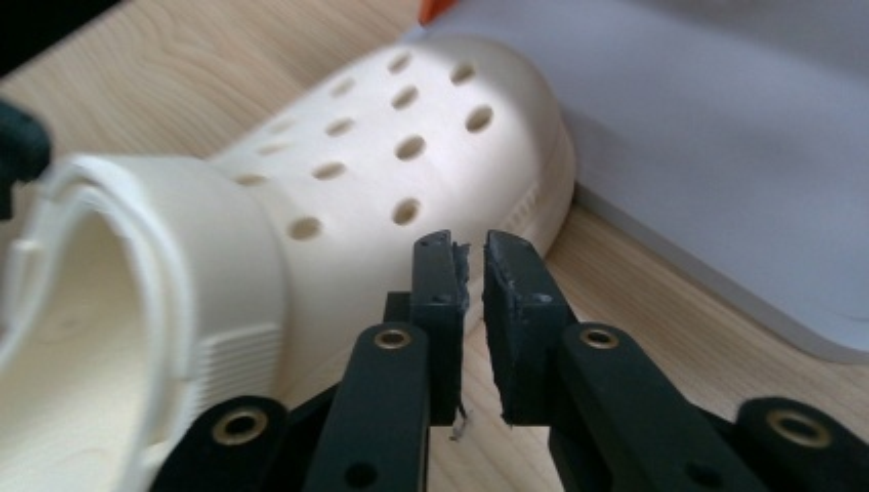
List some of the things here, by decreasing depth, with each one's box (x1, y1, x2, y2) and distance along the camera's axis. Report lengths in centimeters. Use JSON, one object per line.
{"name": "white plastic board", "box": [410, 0, 869, 363], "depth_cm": 17.4}
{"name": "white clog shoe", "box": [0, 39, 574, 490], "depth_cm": 8.3}

